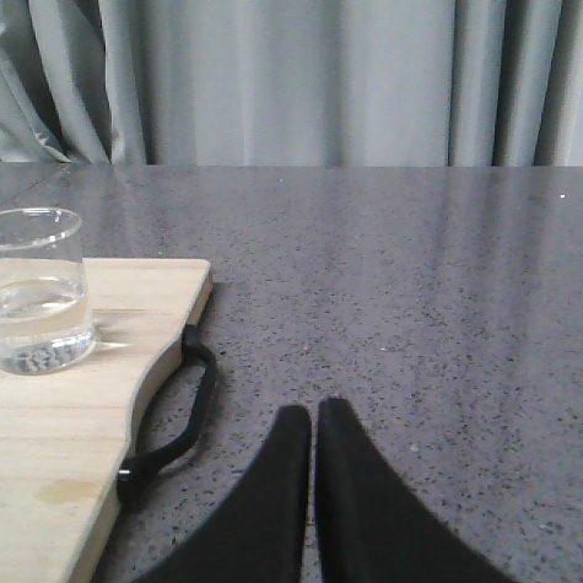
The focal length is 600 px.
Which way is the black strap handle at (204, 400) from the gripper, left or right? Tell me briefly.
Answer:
The black strap handle at (204, 400)? left.
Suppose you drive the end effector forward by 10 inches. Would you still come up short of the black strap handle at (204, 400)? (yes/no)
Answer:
no
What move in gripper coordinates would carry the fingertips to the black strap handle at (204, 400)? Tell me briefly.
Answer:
Move 1.9 inches left, 2.7 inches down and 5.0 inches forward.
